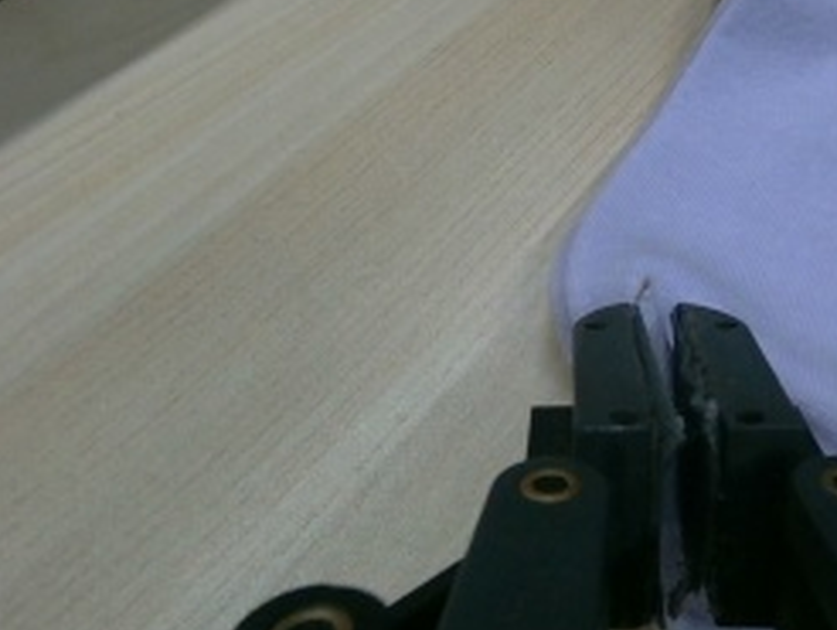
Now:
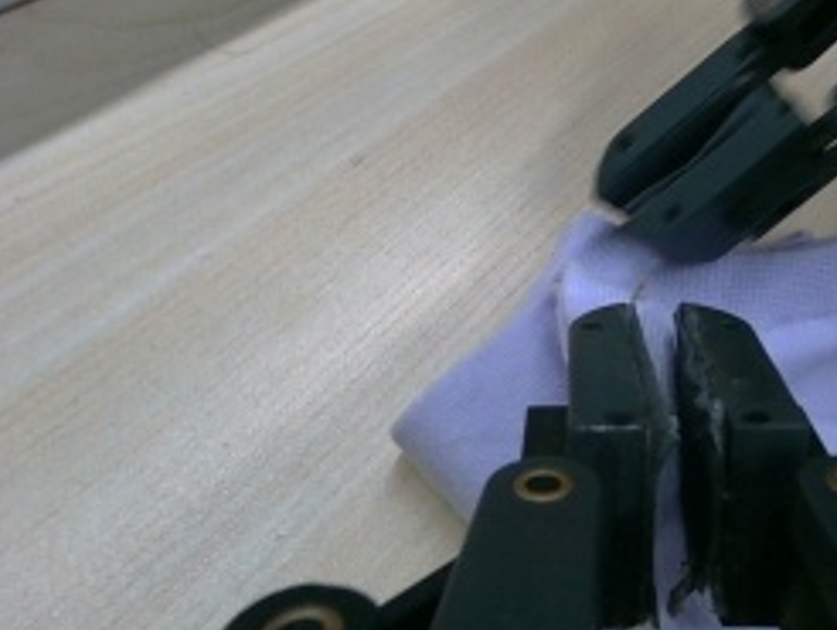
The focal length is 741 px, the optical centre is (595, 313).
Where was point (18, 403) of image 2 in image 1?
[134, 300]
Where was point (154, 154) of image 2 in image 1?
[242, 61]
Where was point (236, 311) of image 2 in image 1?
[335, 200]
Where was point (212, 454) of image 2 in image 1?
[323, 338]
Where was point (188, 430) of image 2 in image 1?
[298, 316]
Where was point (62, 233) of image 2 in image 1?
[162, 141]
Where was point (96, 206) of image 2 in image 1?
[192, 113]
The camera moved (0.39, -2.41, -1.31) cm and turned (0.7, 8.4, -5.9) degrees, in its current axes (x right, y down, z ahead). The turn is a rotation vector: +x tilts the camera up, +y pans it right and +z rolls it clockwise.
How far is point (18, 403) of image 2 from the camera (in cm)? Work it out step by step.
Match in image 1: (134, 300)
Lens distortion: small
Corrected for the turn = (134, 300) rotated by (-0.7, -8.4, 5.9) degrees = (-29, 249)
Parallax in y = 249 − 403 = -154 px
Pixels from centre = 249 − 313 = -64 px
Depth = (focal length × move down − pixels from centre × move ahead) ÷ parallax = (741 × (-2.41) − (-64) × (-1.31)) ÷ (-154) = (-1785.81 − 83.84) ÷ (-154) = -1869.65 ÷ (-154) = 12.1 cm
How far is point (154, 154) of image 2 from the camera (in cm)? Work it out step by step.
Match in image 1: (242, 61)
Lens distortion: small
Corrected for the turn = (242, 61) rotated by (-0.7, -8.4, 5.9) degrees = (131, 7)
Parallax in y = 7 − 154 = -147 px
Pixels from centre = 7 − 313 = -306 px
Depth = (focal length × move down − pixels from centre × move ahead) ÷ parallax = (741 × (-2.41) − (-306) × (-1.31)) ÷ (-147) = (-1785.81 − 400.86) ÷ (-147) = -2186.67 ÷ (-147) = 14.9 cm
